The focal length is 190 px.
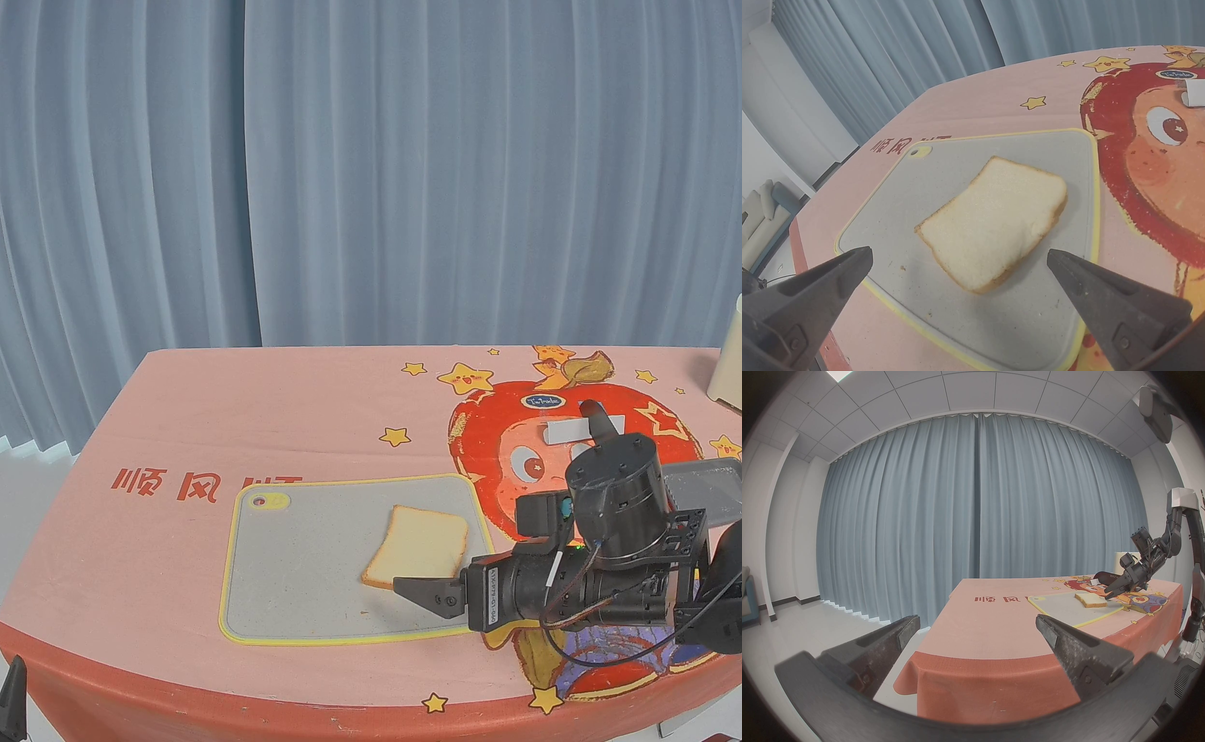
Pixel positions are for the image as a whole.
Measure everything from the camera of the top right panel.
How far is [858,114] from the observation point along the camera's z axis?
2031 millimetres

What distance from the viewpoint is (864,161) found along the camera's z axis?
34.4 centimetres

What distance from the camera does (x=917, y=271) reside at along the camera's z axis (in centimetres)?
13.4

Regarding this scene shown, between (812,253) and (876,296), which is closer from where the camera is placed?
(876,296)

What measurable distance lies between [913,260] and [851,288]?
7.0cm

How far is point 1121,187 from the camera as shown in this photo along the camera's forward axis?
0.372 feet

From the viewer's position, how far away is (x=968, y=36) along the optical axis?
0.775m

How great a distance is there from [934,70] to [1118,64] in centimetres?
114.9

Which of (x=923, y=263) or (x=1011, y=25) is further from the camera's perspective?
(x=1011, y=25)

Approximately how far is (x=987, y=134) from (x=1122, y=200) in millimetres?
160

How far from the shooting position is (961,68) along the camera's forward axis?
0.959 meters

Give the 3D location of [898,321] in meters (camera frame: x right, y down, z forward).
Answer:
(-0.050, 0.097, 0.111)

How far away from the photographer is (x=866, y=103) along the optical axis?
1.752m

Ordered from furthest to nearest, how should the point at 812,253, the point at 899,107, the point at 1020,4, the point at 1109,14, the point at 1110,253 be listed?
the point at 899,107 → the point at 1020,4 → the point at 1109,14 → the point at 812,253 → the point at 1110,253

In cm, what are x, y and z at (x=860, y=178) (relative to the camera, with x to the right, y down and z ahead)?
(-20.0, -0.8, 29.6)

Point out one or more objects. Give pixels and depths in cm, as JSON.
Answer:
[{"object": "bread", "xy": [993, 219], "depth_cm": 12.7}, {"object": "board", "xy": [1049, 308], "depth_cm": 8.8}]

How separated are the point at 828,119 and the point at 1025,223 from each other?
3.496 metres

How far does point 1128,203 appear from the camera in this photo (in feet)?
0.343
